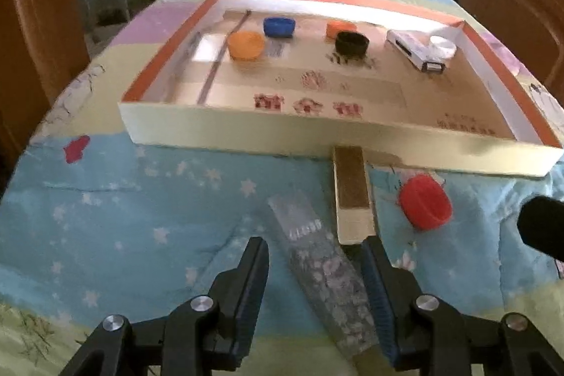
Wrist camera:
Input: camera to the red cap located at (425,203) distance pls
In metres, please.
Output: 0.15
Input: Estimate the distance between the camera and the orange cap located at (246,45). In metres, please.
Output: 0.23
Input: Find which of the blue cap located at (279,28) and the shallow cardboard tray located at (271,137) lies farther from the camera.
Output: blue cap
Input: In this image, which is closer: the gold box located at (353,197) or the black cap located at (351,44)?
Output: gold box
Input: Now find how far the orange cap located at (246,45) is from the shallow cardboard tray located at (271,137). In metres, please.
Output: 0.11
